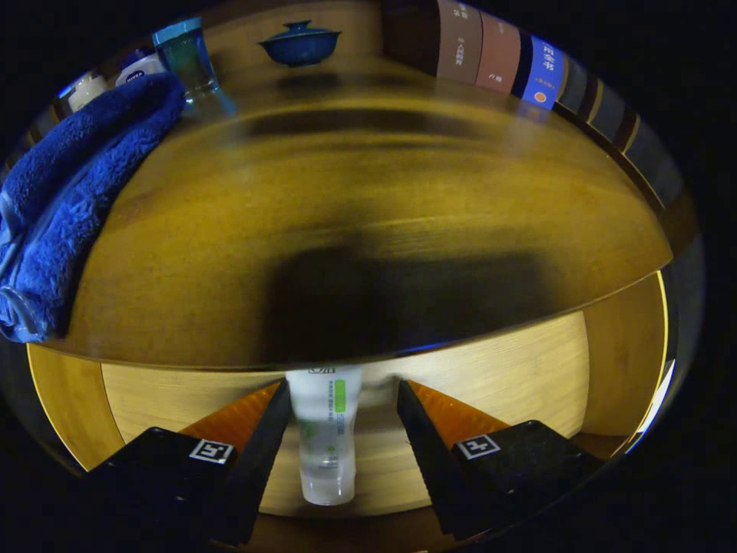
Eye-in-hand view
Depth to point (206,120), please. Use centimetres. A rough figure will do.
8 cm

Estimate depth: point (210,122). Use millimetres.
83 mm

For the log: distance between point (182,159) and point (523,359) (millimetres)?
222 mm

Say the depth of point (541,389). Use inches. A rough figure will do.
5 in

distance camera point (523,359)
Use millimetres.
132 mm

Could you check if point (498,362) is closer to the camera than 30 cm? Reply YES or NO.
YES

